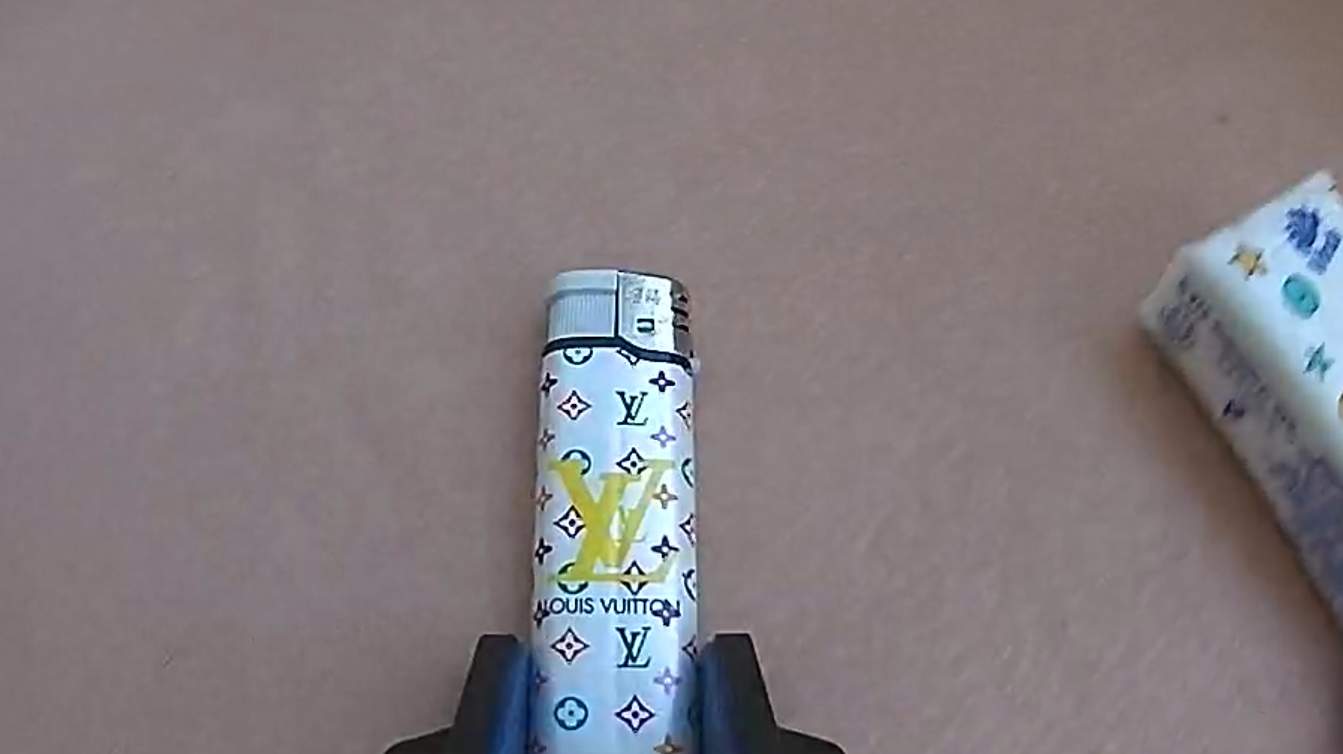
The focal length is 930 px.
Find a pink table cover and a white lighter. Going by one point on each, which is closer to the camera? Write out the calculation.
Pink table cover: pixel (309, 229), depth ≈ 17.1 cm
White lighter: pixel (616, 498), depth ≈ 12.5 cm
Comparison: 12.5 < 17.1
Answer: white lighter
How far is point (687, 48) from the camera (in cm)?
19.1
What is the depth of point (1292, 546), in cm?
13.5
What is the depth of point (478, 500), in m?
0.14
